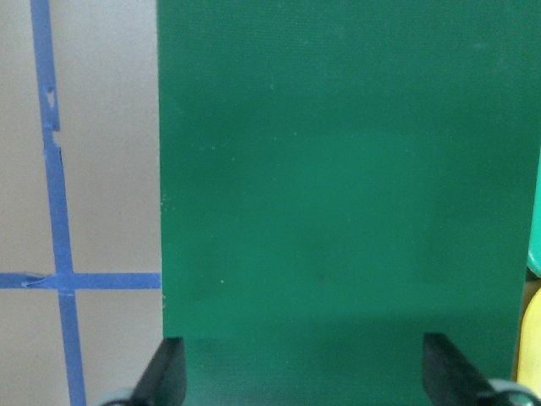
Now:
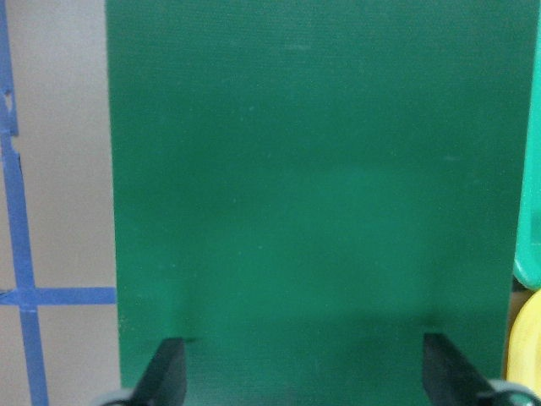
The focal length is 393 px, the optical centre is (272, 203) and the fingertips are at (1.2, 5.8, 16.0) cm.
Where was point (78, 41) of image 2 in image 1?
[116, 41]
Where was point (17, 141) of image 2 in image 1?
[58, 135]
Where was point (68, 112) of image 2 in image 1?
[106, 108]
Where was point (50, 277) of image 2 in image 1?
[87, 263]
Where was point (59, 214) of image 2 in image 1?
[97, 204]
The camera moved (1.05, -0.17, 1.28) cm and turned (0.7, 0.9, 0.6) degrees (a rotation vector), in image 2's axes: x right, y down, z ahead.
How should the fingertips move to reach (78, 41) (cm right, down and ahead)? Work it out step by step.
Match in image 1: (116, 41)
Lens distortion: small
With the camera's turn undone = (116, 41) rotated by (-0.7, -0.9, -0.6) degrees = (108, 47)
Shift in x = 108 - 78 = 30 px
Pixels from centre = 108 - 272 = -164 px
Depth = (focal length · move right - pixels from centre · move ahead) / shift = (393 · 1.05 - (-164) · 1.28) / 30 = (412.65 - (-209.92)) / 30 = 622.57 / 30 = 20.8 cm
Right of the camera = (x - centre x) · depth / focal length = (78 - 272) · 20.8 / 393 = -10.3 cm
Down from the camera = (y - centre y) · depth / focal length = (41 - 203) · 20.8 / 393 = -8.6 cm
Offset = (right, down, depth) - fingertips = (-10.3, -8.6, 20.8) - (1.2, 5.8, 16.0) = (-11.5, -14.4, 4.8) cm
Would closing now pinch that exact spot? no
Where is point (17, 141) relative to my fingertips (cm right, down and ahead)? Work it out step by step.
Match in image 1: (58, 135)
Lens distortion: small
With the camera's turn undone = (58, 135) rotated by (-0.7, -0.9, -0.6) degrees = (50, 142)
Shift in x = 50 - 17 = 33 px
Pixels from centre = 50 - 272 = -222 px
Depth = (focal length · move right - pixels from centre · move ahead) / shift = (393 · 1.05 - (-222) · 1.28) / 33 = (412.65 - (-284.16)) / 33 = 696.81 / 33 = 21.1 cm
Right of the camera = (x - centre x) · depth / focal length = (17 - 272) · 21.1 / 393 = -13.7 cm
Down from the camera = (y - centre y) · depth / focal length = (141 - 203) · 21.1 / 393 = -3.3 cm
Offset = (right, down, depth) - fingertips = (-13.7, -3.3, 21.1) - (1.2, 5.8, 16.0) = (-14.9, -9.1, 5.1) cm
Would closing now pinch that exact spot? no
